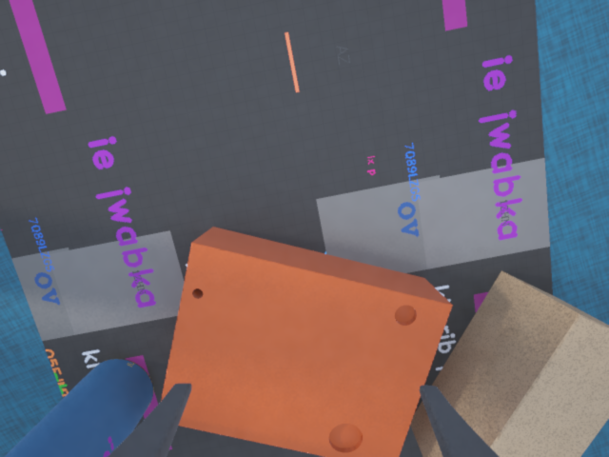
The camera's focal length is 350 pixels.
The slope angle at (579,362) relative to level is 0°.
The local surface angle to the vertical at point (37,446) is 0°.
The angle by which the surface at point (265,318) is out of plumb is 90°.
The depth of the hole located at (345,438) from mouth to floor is 4 millimeters.
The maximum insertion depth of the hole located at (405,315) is 4 millimeters.
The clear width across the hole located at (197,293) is 7 millimeters.
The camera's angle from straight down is 11°.
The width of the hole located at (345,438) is 23 millimeters.
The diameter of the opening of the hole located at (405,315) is 14 millimeters.
